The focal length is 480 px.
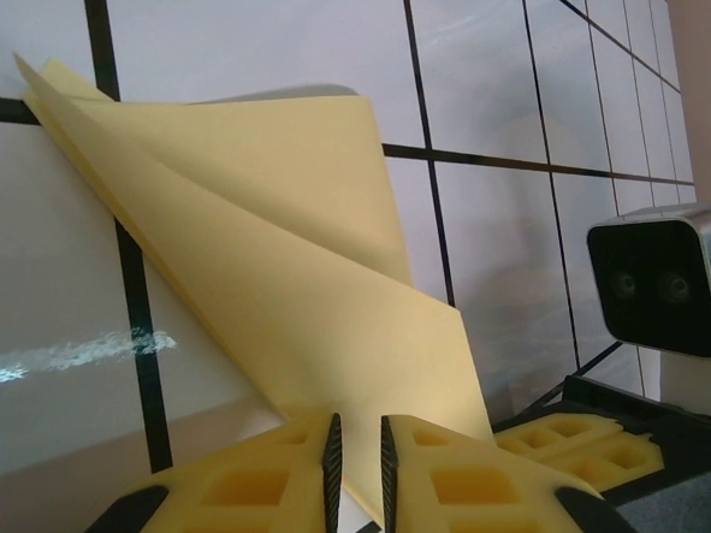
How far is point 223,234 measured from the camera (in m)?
0.085

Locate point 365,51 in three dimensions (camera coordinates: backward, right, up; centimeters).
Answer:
(-13.9, 0.3, 6.3)

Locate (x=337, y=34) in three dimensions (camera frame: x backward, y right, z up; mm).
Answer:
(-131, -5, 65)

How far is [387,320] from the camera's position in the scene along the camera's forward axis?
101 mm

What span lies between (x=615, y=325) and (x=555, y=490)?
12.0 centimetres

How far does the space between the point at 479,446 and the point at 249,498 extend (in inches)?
1.40

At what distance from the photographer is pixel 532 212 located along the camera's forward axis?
0.686ft

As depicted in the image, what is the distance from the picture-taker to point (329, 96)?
126 millimetres

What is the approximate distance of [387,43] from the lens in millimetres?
147

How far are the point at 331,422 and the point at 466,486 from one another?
0.026 metres

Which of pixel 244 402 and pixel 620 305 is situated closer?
pixel 244 402

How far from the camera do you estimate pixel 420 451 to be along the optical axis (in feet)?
0.238

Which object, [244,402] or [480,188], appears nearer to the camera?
[244,402]

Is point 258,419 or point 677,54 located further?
point 677,54

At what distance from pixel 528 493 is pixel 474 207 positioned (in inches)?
4.97

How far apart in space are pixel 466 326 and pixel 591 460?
55mm

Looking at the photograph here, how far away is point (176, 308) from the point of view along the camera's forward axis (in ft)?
0.300

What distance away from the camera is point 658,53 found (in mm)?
447

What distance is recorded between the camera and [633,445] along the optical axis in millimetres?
124

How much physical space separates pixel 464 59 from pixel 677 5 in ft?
1.834

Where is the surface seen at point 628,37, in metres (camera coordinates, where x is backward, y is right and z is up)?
(-0.372, 0.217, 0.181)

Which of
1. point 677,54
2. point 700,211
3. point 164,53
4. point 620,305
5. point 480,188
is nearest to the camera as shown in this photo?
point 164,53

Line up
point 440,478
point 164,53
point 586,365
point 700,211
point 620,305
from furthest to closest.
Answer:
point 586,365, point 620,305, point 700,211, point 164,53, point 440,478
